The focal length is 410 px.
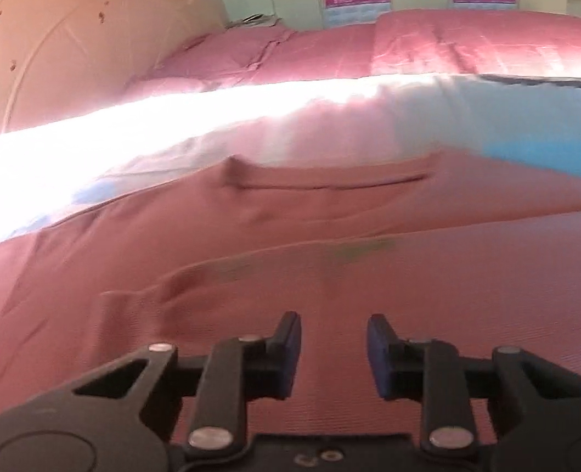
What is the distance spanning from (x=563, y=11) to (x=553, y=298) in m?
2.64

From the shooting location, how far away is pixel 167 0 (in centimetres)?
161.2

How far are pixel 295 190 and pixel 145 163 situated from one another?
19.0cm

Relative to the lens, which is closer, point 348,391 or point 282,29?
point 348,391

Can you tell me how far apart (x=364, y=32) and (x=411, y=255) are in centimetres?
155.7

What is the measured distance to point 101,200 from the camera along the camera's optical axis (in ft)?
1.24

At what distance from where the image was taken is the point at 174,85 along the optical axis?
4.338 feet

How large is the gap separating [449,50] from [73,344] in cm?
121.7

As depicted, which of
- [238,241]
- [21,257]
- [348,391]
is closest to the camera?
[348,391]

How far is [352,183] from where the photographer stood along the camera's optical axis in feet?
0.99

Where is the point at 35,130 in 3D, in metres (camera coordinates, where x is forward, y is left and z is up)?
(0.618, 0.468, 0.186)

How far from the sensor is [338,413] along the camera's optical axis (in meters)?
0.18

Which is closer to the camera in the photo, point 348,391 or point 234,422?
point 234,422

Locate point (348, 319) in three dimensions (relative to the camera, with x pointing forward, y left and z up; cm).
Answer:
(21.5, -3.1, -4.5)

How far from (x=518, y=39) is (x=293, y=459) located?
1467 millimetres

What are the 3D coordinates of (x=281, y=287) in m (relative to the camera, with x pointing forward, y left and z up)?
(0.242, 0.006, -0.031)

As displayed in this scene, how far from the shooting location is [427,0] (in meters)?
2.02

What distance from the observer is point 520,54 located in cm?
98.5

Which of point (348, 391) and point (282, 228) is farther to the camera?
point (282, 228)

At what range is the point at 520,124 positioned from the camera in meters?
0.32

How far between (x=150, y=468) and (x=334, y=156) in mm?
306

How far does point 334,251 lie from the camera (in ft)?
0.82

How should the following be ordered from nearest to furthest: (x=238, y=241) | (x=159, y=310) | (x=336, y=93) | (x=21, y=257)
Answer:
(x=159, y=310), (x=238, y=241), (x=21, y=257), (x=336, y=93)
